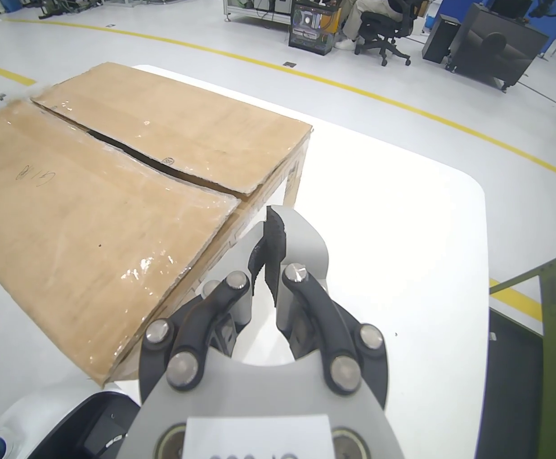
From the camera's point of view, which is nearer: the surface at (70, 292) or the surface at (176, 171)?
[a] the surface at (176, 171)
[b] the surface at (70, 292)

[b]

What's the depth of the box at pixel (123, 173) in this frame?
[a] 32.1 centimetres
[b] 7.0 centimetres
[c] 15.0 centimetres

[c]

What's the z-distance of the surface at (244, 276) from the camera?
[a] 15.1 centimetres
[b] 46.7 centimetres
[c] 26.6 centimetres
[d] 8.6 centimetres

[d]

